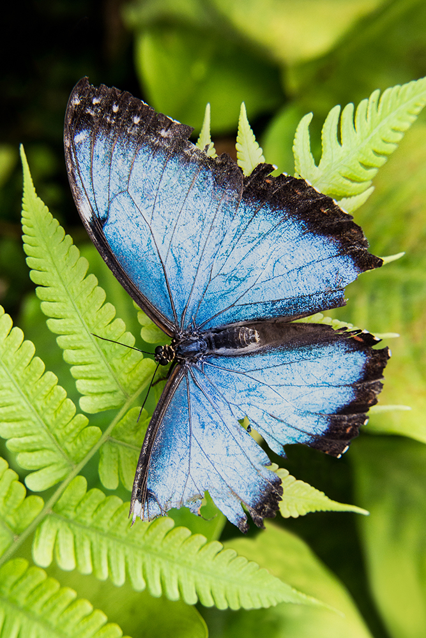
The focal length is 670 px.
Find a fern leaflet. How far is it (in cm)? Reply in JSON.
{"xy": [152, 554], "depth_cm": 17.8}
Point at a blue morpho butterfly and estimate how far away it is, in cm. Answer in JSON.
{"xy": [224, 302], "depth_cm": 20.2}
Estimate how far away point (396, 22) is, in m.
0.254
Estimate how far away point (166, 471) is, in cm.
18.3
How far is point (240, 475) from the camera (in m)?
0.184
